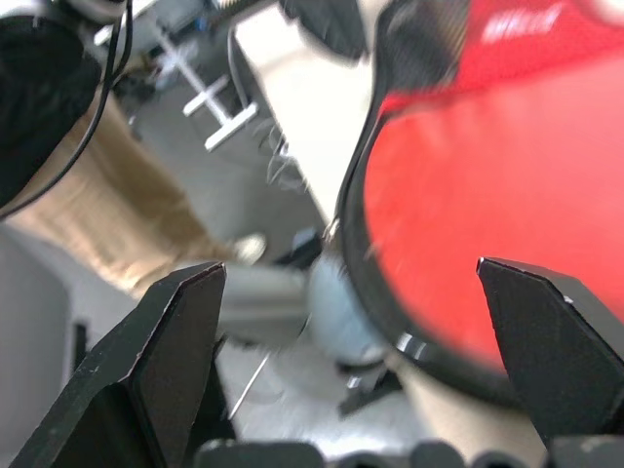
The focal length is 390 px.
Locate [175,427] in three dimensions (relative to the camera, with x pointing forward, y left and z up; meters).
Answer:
(0.071, 0.024, -0.036)

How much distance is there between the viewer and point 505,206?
0.533 ft

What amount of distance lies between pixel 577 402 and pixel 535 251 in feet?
0.31

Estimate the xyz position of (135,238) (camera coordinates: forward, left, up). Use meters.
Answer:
(0.843, 0.378, -0.009)

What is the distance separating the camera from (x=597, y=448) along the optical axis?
0.154 ft

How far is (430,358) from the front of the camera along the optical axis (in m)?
0.14

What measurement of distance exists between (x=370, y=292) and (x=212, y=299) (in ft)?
0.29

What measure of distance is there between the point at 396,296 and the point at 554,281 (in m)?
0.09

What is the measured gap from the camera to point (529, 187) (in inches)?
6.39

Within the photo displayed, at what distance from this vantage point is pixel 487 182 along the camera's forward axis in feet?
0.56

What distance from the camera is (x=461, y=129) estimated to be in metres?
0.19

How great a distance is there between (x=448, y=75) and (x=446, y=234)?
101mm

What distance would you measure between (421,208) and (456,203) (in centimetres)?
1.5

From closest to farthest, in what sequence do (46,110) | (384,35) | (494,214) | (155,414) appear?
(155,414) → (494,214) → (384,35) → (46,110)

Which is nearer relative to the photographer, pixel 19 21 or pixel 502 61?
pixel 502 61

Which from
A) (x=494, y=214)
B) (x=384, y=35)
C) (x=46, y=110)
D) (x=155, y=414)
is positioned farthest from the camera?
(x=46, y=110)

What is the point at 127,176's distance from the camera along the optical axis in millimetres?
868

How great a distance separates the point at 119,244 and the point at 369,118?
0.74 m

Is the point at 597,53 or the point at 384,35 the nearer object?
the point at 597,53

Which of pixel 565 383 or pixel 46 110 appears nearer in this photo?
pixel 565 383

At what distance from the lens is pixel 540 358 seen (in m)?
0.08

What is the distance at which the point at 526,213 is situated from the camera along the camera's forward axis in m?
0.16

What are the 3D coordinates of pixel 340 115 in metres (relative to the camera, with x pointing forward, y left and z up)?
(0.257, -0.022, 0.079)
